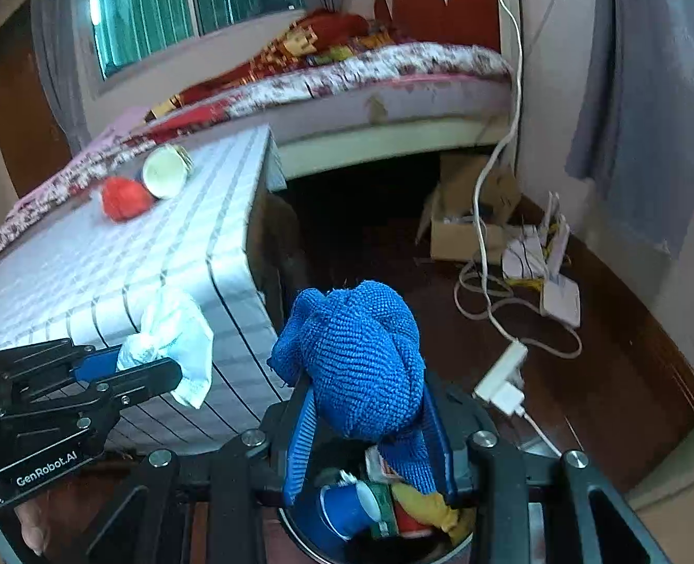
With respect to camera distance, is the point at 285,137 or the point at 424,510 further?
the point at 285,137

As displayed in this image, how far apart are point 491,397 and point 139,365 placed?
532mm

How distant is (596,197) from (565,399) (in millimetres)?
509

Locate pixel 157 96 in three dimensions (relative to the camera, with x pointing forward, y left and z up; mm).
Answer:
(1637, 1329, 1282)

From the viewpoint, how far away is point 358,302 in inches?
4.42

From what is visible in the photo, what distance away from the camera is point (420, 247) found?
0.92m

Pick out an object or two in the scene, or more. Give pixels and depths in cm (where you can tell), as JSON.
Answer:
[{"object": "white checked cover", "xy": [119, 268], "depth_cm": 26.9}, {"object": "power strip", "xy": [501, 383], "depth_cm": 49.9}, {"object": "balled blue knit cloth", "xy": [358, 351], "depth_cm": 9.9}, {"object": "bin", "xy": [342, 556]}, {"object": "tipped paper cup", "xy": [166, 172], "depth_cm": 39.2}, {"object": "bed", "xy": [363, 81], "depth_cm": 67.9}]

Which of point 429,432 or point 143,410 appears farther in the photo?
point 143,410

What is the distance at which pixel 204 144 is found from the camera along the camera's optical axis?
2.218 ft

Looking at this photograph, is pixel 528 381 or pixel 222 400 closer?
pixel 222 400

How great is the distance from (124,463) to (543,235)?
1197mm

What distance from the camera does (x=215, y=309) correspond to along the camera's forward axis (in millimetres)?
250

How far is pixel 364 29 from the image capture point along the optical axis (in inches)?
45.69

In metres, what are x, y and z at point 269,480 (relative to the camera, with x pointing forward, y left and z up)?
(0.064, 0.020, -0.047)

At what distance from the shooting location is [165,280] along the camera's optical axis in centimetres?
23.5

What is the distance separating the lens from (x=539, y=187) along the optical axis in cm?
83.5

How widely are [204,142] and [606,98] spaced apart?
0.87 metres

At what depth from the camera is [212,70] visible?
1.65 m
